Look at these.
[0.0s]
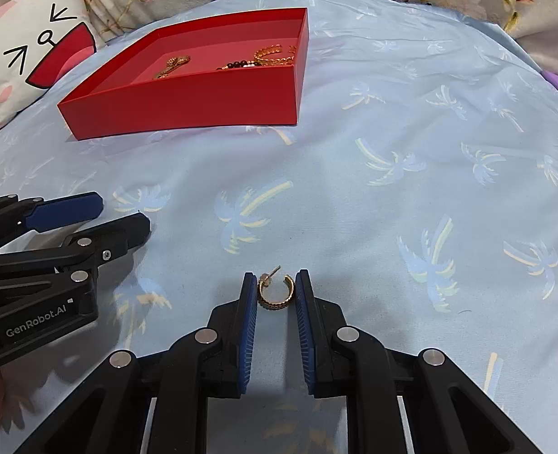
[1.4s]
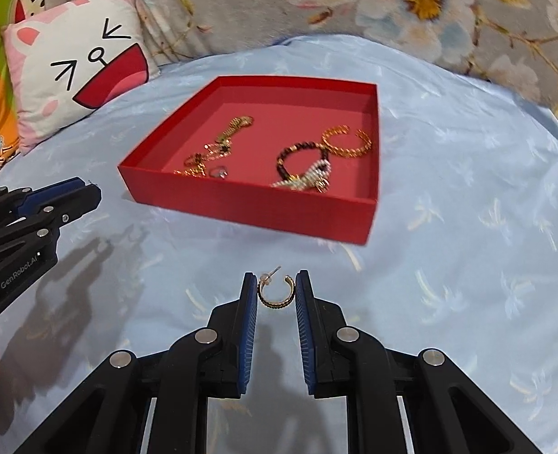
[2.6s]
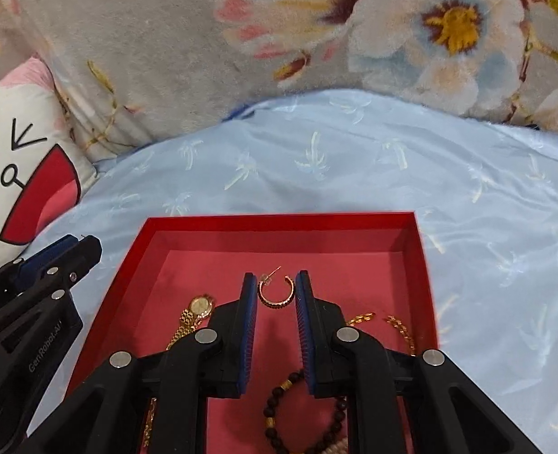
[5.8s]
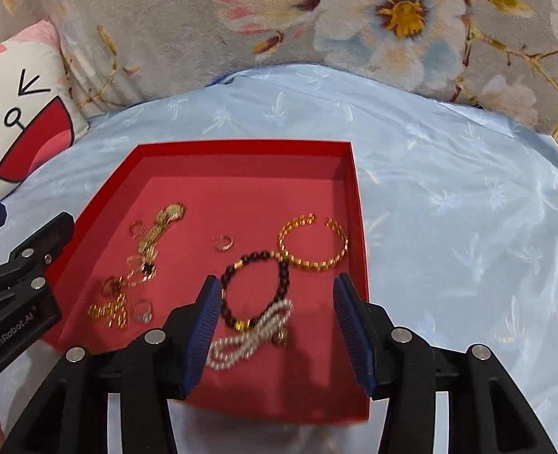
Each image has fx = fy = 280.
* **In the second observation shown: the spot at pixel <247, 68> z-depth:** 18.4 inches
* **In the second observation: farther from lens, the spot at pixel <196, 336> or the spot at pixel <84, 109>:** the spot at pixel <84, 109>
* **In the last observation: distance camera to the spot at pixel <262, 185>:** 11.6 inches
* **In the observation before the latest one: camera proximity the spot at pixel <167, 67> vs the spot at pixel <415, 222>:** the spot at pixel <415, 222>
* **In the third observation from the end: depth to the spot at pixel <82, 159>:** 13.9 inches
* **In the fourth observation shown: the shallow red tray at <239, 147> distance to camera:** 11.0 inches
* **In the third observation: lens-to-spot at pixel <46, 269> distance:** 4.1 inches
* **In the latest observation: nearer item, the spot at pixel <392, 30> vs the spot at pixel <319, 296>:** the spot at pixel <319, 296>
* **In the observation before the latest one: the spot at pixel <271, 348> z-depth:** 7.7 inches
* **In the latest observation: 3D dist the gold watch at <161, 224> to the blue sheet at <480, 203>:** 13.2 inches
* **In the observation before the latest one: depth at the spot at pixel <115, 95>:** 13.9 inches
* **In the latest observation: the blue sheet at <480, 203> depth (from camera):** 9.8 inches
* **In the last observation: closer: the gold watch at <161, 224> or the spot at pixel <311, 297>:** the spot at pixel <311, 297>
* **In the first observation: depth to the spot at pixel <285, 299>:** 4.9 inches
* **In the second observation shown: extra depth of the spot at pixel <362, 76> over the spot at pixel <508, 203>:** 5.7 inches
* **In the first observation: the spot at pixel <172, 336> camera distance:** 4.6 inches
